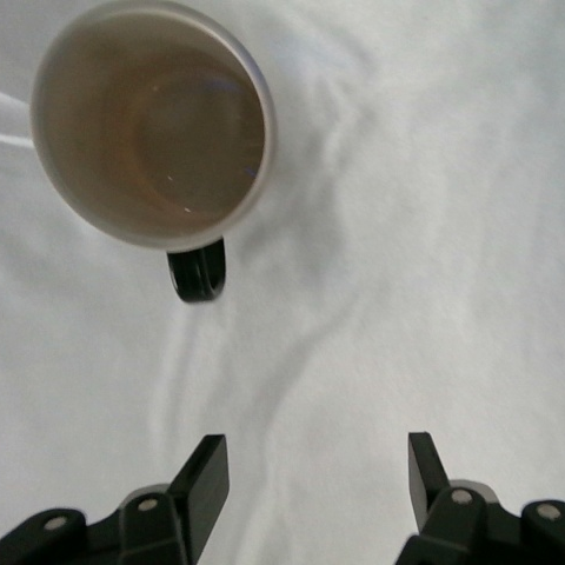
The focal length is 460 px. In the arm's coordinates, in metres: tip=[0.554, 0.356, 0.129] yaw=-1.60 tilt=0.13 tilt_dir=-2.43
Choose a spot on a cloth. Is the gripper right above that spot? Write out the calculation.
Cloth: at (474, 259)
Where the gripper would land: (310, 335)
Error right in the picture ≈ 0.106 m
Error up in the picture ≈ 0.046 m
Picture right, in the arm's axes = (cos(yaw), sin(yaw)) = (cos(-1.60), sin(-1.60)) = (-0.029, -1.000)
Picture up, in the arm's axes = (-sin(yaw), cos(yaw)) = (1.000, -0.029)
Move = error right × picture right + error up × picture up = 0.106 × (-0.029, -1.000) + 0.046 × (1.000, -0.029) = (0.043, -0.107) m
Goal = tip + move = (0.554, 0.356) + (0.043, -0.107) = (0.597, 0.249) m
Distance to move = √(0.043² + (-0.107)²) = 0.115 m
Lined up (within 0.02 m)? 0.115 ≥ 0.02, so no
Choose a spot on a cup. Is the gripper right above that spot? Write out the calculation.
Cup: at (152, 112)
Where the gripper would land: (310, 335)
Error right in the picture ≈ -0.083 m
Error up in the picture ≈ 0.134 m
Picture right, in the arm's axes = (cos(yaw), sin(yaw)) = (cos(-1.60), sin(-1.60)) = (-0.029, -1.000)
Picture up, in the arm's axes = (-sin(yaw), cos(yaw)) = (1.000, -0.029)
Move = error right × picture right + error up × picture up = -0.083 × (-0.029, -1.000) + 0.134 × (1.000, -0.029) = (0.136, 0.079) m
Goal = tip + move = (0.554, 0.356) + (0.136, 0.079) = (0.690, 0.435) m
Distance to move = √(0.136² + 0.079²) = 0.157 m
Lined up (within 0.02 m)? 0.157 ≥ 0.02, so no
